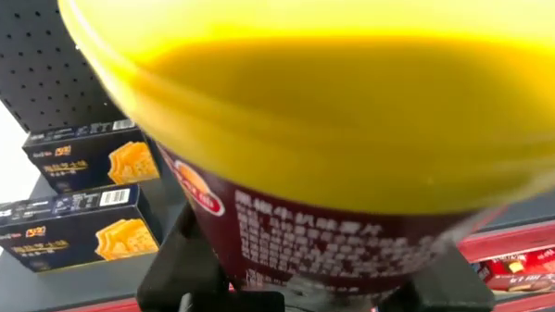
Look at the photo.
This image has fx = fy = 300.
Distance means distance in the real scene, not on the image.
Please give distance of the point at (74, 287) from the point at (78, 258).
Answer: 3.4 cm
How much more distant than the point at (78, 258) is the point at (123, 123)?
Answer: 6.7 cm
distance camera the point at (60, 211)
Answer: 32.0 cm
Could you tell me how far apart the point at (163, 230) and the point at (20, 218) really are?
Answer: 16.6 cm
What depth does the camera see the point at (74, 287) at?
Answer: 36.2 cm
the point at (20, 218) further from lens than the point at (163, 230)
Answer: No
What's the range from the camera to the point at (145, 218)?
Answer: 35.1 cm
